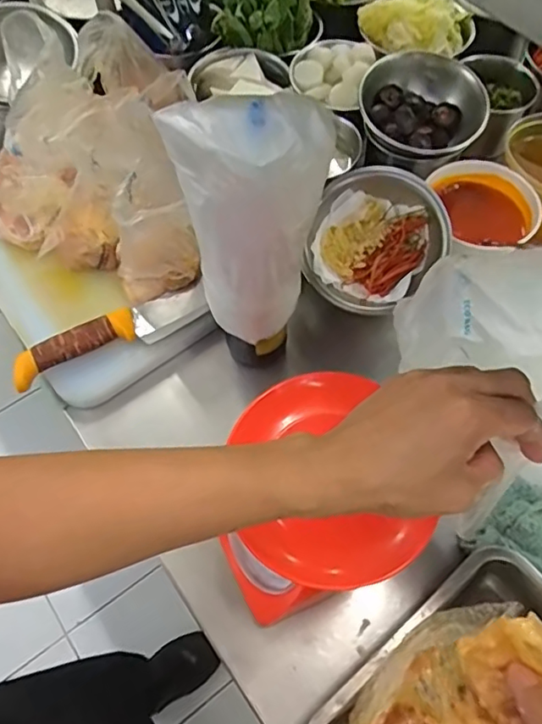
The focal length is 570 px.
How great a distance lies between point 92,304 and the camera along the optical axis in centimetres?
70.6

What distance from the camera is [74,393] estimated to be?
0.63 meters

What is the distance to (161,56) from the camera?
0.77 meters

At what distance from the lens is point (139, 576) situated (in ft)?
4.52

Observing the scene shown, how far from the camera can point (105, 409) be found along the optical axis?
25.52 inches

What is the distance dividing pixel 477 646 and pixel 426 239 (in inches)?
16.16

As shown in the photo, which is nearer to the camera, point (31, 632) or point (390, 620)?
point (390, 620)

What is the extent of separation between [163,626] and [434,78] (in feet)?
4.29

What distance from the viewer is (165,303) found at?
69.3 centimetres

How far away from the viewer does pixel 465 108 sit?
68.9 cm

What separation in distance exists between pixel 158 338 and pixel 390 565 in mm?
363

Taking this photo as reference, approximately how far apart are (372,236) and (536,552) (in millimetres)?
371

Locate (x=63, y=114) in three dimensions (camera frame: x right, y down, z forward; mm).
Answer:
(-240, -287, 655)

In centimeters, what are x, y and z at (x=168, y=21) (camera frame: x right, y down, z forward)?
(-15.1, -50.2, 83.6)

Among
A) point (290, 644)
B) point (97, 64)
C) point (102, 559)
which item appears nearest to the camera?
point (102, 559)

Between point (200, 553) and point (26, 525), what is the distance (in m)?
0.36

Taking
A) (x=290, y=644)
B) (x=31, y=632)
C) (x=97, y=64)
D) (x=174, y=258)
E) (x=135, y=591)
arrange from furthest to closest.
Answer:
(x=135, y=591)
(x=31, y=632)
(x=97, y=64)
(x=174, y=258)
(x=290, y=644)

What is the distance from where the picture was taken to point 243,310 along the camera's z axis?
0.52m

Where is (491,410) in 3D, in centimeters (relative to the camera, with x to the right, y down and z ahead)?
(11.9, 2.6, 30.6)

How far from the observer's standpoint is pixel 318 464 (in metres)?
0.32

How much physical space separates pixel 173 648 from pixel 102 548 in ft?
3.74

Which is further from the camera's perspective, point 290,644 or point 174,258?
point 174,258
